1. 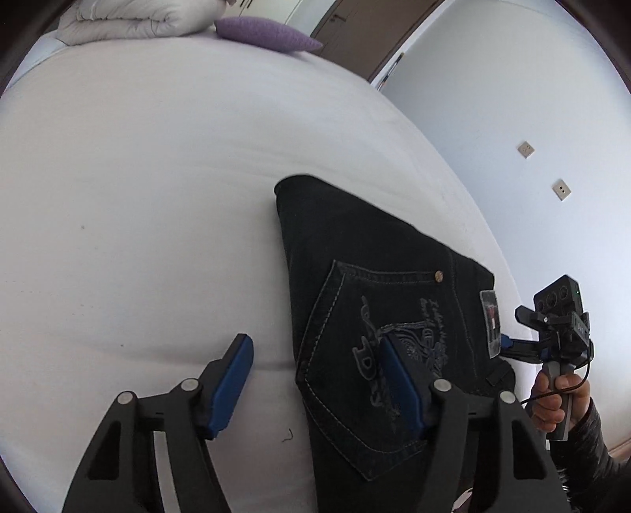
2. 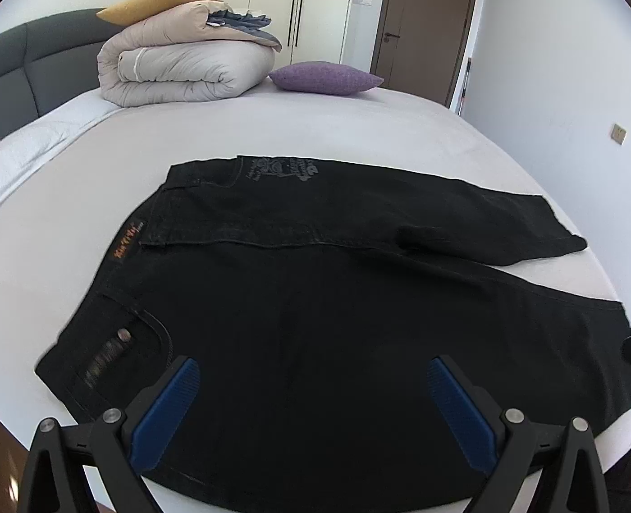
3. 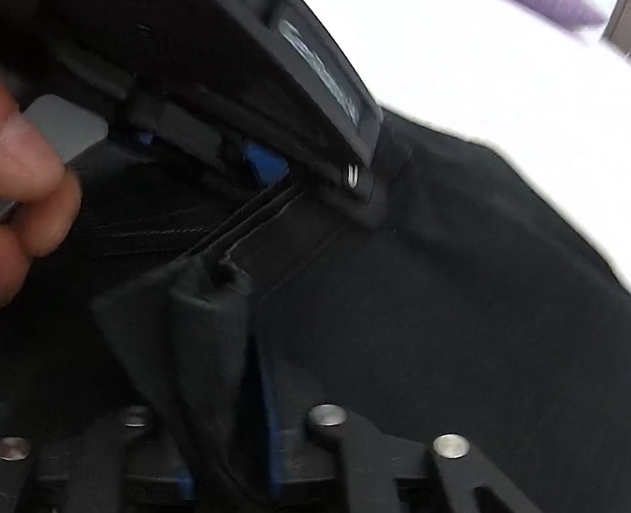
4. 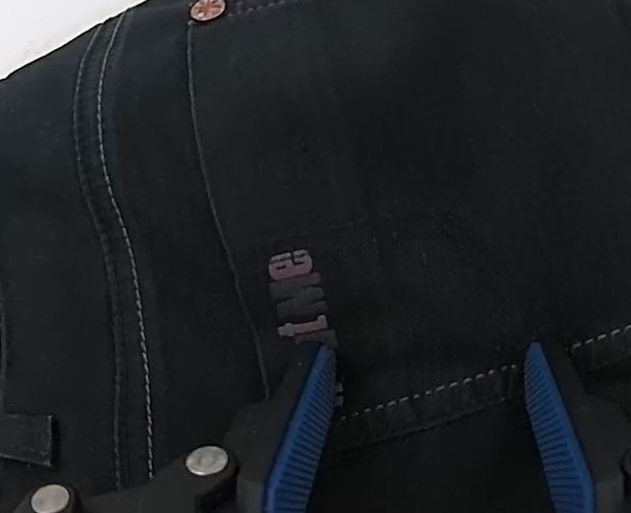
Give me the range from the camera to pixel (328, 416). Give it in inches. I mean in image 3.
3 inches.
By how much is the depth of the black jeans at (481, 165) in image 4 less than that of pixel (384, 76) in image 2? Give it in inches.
99 inches.
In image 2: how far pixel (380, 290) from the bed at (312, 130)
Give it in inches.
19 inches.
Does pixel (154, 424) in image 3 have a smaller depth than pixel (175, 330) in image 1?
Yes.
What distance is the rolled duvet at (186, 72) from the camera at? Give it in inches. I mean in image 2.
30 inches.
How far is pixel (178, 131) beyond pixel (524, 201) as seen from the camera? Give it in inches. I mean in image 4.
1 inch.
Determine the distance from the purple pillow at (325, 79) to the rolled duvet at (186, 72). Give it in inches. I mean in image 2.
21 inches.
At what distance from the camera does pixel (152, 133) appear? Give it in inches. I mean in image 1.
7 inches.
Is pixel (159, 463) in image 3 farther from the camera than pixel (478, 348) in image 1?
No.
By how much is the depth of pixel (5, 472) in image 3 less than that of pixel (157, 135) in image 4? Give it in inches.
4 inches.
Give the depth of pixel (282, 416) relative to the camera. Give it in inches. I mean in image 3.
3 inches.
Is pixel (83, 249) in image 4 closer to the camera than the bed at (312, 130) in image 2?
Yes.
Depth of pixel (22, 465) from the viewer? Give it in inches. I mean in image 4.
5 inches.
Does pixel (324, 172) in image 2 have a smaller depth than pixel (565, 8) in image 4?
No.
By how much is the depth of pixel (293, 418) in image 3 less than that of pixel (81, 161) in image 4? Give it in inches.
3 inches.
